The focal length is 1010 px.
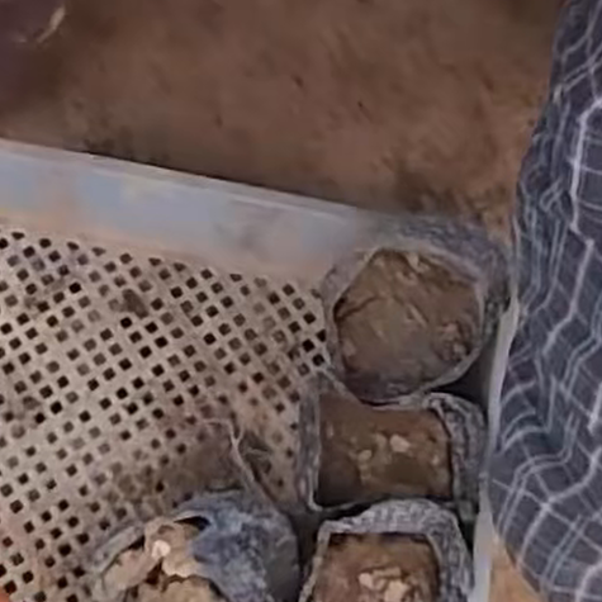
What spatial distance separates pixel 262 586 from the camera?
1.318 ft

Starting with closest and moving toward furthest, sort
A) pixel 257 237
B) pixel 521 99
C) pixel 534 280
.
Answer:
1. pixel 534 280
2. pixel 257 237
3. pixel 521 99

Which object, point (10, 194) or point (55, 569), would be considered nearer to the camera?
point (55, 569)

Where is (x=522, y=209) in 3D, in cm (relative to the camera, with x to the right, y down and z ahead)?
(6.5, -2.7, 29.8)

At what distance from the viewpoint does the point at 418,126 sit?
0.600 metres

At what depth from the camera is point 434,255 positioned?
1.567ft

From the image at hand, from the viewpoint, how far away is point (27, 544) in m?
0.461

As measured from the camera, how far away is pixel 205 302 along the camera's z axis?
19.88 inches

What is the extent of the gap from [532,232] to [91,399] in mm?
257

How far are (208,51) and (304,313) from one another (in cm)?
19.8

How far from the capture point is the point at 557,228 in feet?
0.955

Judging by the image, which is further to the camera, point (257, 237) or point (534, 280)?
point (257, 237)

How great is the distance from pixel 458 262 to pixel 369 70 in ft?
0.622

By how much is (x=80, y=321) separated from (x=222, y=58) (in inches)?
8.00

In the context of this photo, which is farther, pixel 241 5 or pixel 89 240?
pixel 241 5

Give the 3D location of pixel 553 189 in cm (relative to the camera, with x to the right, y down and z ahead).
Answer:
(6.6, -2.9, 26.6)

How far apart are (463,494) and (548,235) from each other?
0.169 m

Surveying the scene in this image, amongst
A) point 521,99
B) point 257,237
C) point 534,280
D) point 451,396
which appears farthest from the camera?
point 521,99

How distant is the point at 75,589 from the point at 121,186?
0.186 meters

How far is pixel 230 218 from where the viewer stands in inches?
19.13

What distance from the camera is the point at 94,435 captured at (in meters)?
0.477

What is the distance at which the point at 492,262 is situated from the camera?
45.6 centimetres

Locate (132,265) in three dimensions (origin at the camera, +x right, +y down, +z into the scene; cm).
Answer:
(-8.5, -1.8, 50.8)
